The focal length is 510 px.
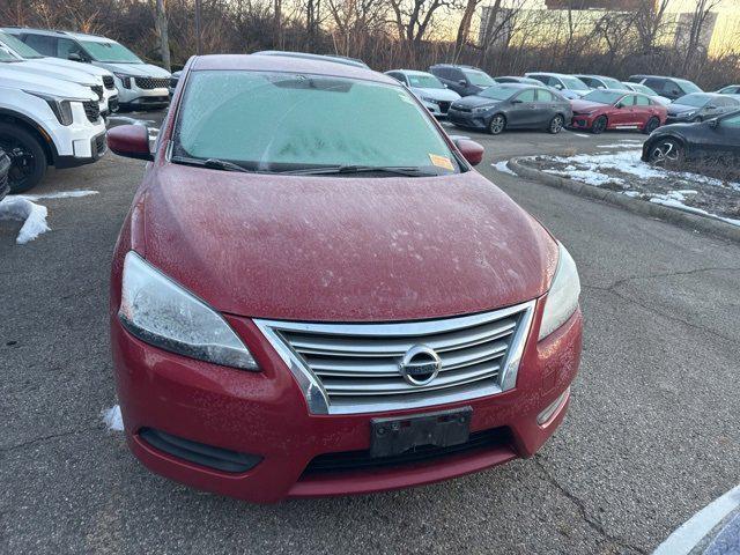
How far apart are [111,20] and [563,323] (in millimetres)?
25572

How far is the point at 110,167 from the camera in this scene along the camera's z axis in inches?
292

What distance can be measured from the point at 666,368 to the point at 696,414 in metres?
0.48

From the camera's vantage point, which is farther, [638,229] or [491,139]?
[491,139]

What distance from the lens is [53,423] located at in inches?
91.0

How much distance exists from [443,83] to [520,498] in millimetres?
18105

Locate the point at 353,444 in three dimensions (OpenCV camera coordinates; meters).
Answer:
(-0.05, 0.53, 1.62)

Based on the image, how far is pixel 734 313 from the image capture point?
13.8ft

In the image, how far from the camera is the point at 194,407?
1.58 metres

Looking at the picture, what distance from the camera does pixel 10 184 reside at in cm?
574

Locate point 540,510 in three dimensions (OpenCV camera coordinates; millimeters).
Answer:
(702, 959, 2098)

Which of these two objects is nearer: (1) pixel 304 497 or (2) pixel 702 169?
(1) pixel 304 497

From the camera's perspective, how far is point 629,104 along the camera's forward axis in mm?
17359

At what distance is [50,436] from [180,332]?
1.13 metres

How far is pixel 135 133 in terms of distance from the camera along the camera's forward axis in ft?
10.2

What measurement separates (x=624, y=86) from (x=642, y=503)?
23451 millimetres

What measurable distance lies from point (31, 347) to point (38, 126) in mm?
3754

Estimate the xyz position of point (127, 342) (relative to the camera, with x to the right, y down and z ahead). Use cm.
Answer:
(-80, 21, 168)

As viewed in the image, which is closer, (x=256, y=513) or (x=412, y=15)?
(x=256, y=513)

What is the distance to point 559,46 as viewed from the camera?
32156 mm

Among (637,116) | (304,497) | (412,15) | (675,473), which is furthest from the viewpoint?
(412,15)

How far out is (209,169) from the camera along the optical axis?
2393 millimetres

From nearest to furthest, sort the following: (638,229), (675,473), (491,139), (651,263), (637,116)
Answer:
(675,473) < (651,263) < (638,229) < (491,139) < (637,116)
